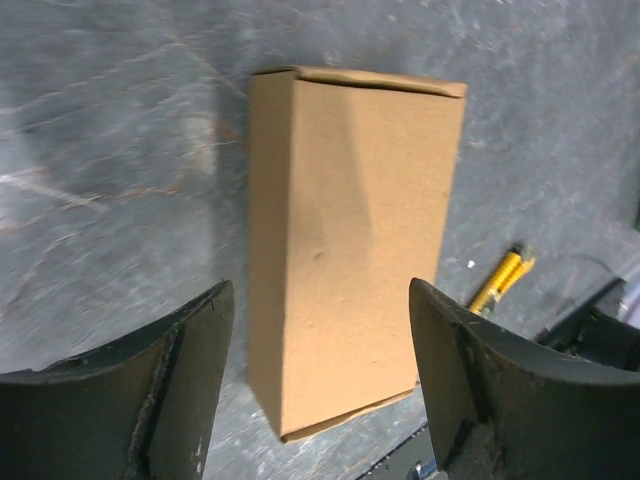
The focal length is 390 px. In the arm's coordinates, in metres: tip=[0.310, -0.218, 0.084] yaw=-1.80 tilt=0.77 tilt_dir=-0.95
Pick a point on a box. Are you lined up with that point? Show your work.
Box: pixel (352, 150)
Going straight down, the gripper lands at: (287, 270)
Error right in the image ≈ 0.029 m
Error up in the image ≈ 0.050 m
Image right, in the arm's axes = (cos(yaw), sin(yaw)) = (cos(-1.80), sin(-1.80)) = (-0.227, -0.974)
Image up, in the arm's axes = (-sin(yaw), cos(yaw)) = (0.974, -0.227)
Move = error right * image right + error up * image up = 0.029 * (-0.227, -0.974) + 0.050 * (0.974, -0.227) = (0.042, -0.040) m
Target = tip + move = (0.310, -0.218) + (0.042, -0.040) = (0.352, -0.258) m
Distance to move = sqrt(0.042^2 + (-0.040)^2) = 0.058 m
Lined up (within 0.02 m)? 0.058 >= 0.02, so no
